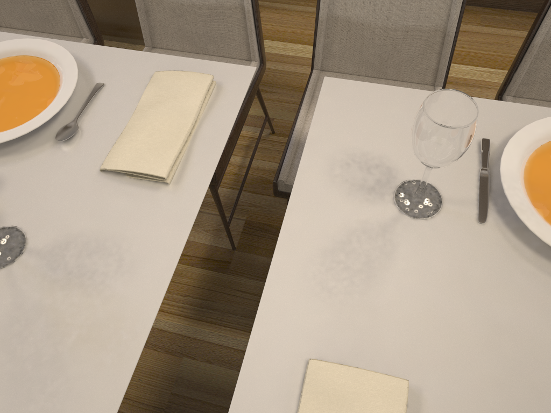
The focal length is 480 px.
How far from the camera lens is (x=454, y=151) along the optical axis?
2.16ft

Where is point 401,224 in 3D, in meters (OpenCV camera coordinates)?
(0.21, 0.06, 0.81)

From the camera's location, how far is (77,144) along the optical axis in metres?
0.95

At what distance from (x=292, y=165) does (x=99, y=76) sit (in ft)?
1.68

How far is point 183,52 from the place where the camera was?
5.10 feet

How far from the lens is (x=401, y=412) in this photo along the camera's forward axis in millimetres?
626

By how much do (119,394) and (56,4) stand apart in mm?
1327

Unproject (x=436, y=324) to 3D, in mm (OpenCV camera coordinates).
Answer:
(240, 205, 712)

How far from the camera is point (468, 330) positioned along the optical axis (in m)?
0.70

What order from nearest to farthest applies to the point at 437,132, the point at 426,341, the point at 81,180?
the point at 437,132
the point at 426,341
the point at 81,180

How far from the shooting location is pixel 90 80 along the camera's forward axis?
41.5 inches

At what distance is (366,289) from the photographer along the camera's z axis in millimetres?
749

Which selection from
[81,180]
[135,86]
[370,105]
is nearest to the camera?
[81,180]

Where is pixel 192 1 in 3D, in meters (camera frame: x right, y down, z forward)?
(-0.24, -0.54, 1.39)

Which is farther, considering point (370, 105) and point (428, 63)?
point (428, 63)

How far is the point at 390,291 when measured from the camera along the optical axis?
2.44ft

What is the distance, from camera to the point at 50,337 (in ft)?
2.40

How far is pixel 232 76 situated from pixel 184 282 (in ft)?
2.67

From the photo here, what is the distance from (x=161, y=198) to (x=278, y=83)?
1.34m

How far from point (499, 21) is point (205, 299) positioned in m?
1.87

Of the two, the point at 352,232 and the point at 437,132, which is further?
the point at 352,232

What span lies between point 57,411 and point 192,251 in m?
0.99
